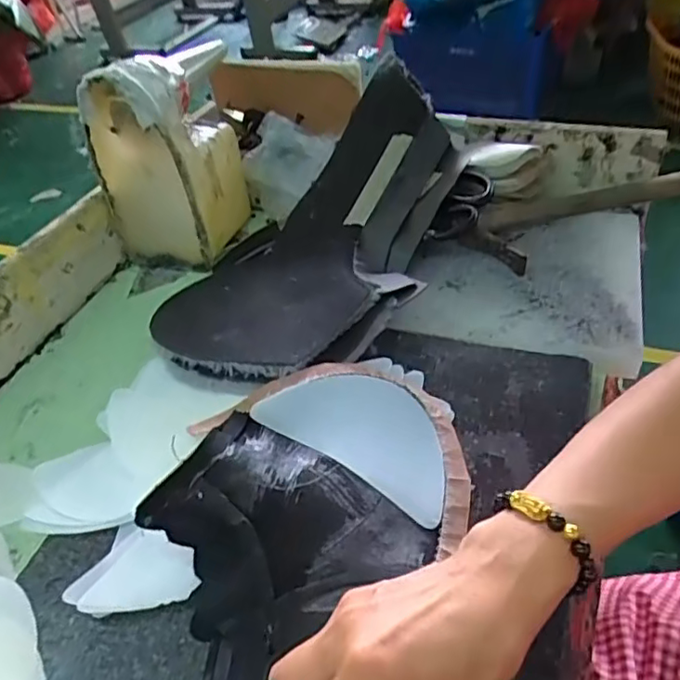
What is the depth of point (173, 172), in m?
0.567
